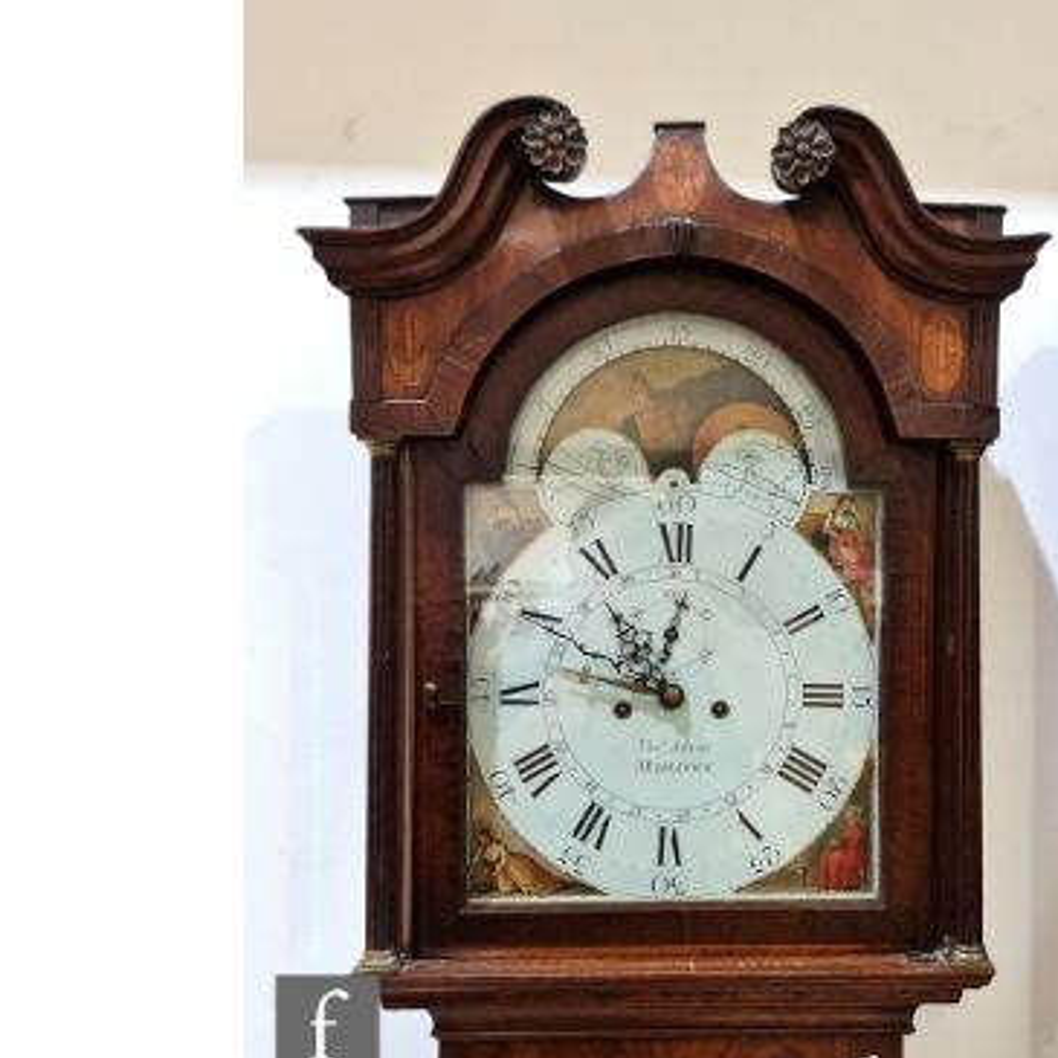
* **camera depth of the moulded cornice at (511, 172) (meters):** 1.64
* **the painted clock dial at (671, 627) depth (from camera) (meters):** 1.67
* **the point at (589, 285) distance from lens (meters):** 1.65
